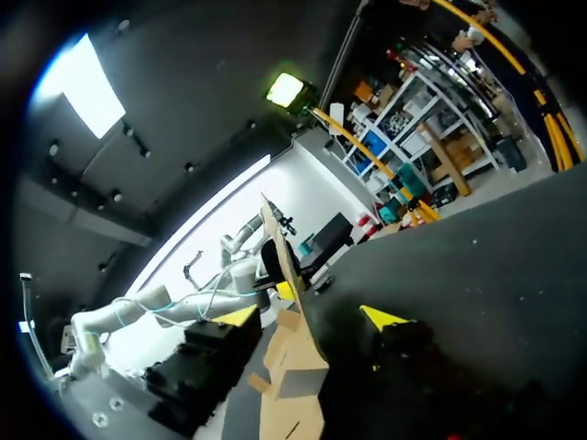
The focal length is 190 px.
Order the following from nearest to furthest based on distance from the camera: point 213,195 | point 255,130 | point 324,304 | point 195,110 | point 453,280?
point 453,280 → point 324,304 → point 195,110 → point 213,195 → point 255,130

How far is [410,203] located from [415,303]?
967mm

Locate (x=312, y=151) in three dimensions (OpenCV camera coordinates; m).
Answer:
(0.104, -1.662, 3.560)

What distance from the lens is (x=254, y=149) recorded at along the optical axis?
3.408 m

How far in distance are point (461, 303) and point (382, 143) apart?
2924mm

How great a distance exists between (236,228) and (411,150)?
10.049ft

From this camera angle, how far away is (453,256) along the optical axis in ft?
0.780

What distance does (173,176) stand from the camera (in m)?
2.627

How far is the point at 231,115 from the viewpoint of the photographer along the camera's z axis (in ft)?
8.328

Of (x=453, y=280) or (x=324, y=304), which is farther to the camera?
(x=324, y=304)

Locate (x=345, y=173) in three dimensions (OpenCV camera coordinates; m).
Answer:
(0.751, -1.212, 3.588)

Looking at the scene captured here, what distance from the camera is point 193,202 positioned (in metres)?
3.057

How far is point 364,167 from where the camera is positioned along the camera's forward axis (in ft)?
10.599

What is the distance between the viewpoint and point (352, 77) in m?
2.327

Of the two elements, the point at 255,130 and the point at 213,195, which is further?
the point at 255,130

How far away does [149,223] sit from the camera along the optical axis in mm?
2791

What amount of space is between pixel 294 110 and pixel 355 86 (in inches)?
92.29

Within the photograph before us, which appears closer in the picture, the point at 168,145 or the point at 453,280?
the point at 453,280

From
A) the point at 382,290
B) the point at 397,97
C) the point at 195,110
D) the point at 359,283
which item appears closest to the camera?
the point at 382,290

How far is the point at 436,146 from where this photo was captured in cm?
166.5

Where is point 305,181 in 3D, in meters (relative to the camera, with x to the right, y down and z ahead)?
(-0.022, -1.044, 3.651)

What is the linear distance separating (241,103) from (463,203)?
3.447m

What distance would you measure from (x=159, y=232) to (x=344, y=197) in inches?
146.45
